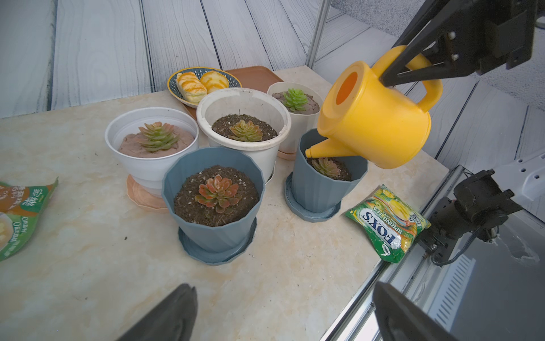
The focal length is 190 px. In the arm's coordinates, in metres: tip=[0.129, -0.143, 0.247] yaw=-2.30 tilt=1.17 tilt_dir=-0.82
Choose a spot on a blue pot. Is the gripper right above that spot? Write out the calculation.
Blue pot: pixel (321, 192)
Going straight down, the gripper lands at: (245, 329)
Error right in the image: about 0.106 m
Error up in the image: about 0.177 m
Image right, in the arm's axes = (cos(yaw), sin(yaw)) = (cos(-2.30), sin(-2.30)) = (-0.666, -0.746)
Image up, in the arm's axes = (-sin(yaw), cos(yaw)) = (0.746, -0.666)
Move = error right * image right + error up * image up = 0.106 * (-0.666, -0.746) + 0.177 * (0.746, -0.666) = (0.061, -0.197) m
New position = tip + move = (0.129, -0.143) + (0.061, -0.197) = (0.190, -0.340) m
Distance to move = sqrt(0.061^2 + (-0.197)^2) = 0.206 m
Lined up (within 0.02 m)? 0.206 >= 0.02, so no
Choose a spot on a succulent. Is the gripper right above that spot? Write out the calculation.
Succulent: pixel (326, 167)
Going straight down, the gripper lands at: (245, 329)
Error right in the image: about 0.124 m
Error up in the image: about 0.236 m
Image right, in the arm's axes = (cos(yaw), sin(yaw)) = (cos(-2.30), sin(-2.30)) = (-0.666, -0.746)
Image up, in the arm's axes = (-sin(yaw), cos(yaw)) = (0.746, -0.666)
Move = error right * image right + error up * image up = 0.124 * (-0.666, -0.746) + 0.236 * (0.746, -0.666) = (0.093, -0.250) m
New position = tip + move = (0.129, -0.143) + (0.093, -0.250) = (0.222, -0.393) m
Distance to move = sqrt(0.093^2 + (-0.250)^2) = 0.267 m
Lined up (within 0.02 m)? 0.267 >= 0.02, so no
